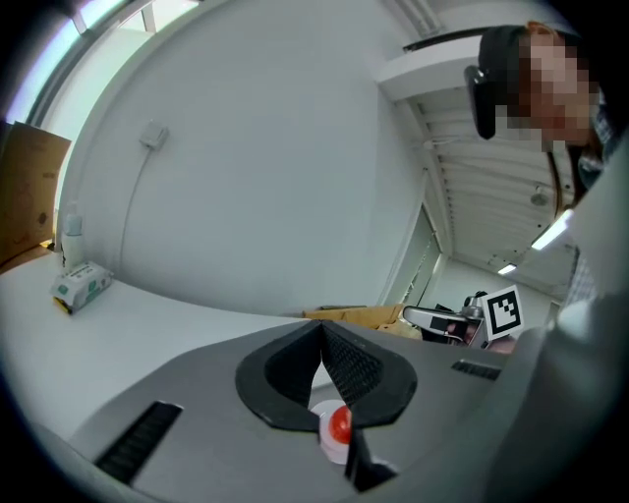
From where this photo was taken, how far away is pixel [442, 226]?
253.9cm
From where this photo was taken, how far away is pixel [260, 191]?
56.8cm
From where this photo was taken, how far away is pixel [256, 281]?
65.7cm
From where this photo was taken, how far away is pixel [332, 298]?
101.3cm
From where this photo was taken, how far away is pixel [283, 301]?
77.7cm
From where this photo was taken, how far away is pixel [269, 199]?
60.0cm
